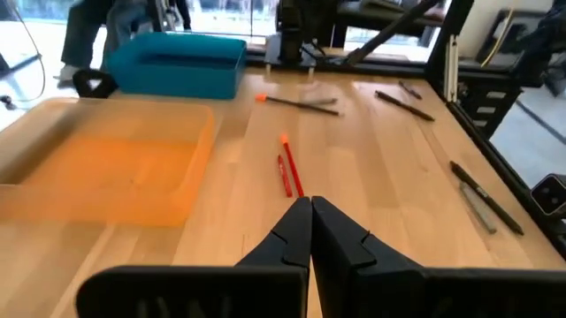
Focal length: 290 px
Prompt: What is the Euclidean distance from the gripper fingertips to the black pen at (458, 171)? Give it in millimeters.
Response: 437 mm

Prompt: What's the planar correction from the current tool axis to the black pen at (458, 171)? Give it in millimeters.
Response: right: 266 mm, down: 115 mm

